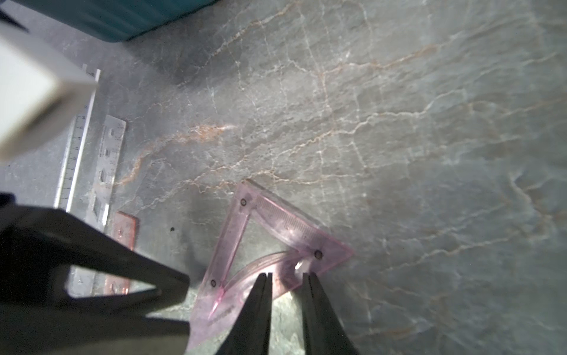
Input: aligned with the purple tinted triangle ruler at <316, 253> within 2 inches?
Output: Yes
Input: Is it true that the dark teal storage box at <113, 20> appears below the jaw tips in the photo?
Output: No
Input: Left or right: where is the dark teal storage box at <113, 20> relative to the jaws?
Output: left
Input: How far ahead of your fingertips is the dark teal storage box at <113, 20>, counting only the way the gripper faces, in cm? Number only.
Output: 10.7
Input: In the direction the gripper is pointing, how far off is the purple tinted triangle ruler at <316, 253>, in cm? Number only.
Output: 0.9
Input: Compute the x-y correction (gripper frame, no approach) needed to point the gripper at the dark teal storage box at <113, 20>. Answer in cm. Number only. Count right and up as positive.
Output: [-12.3, 11.6]
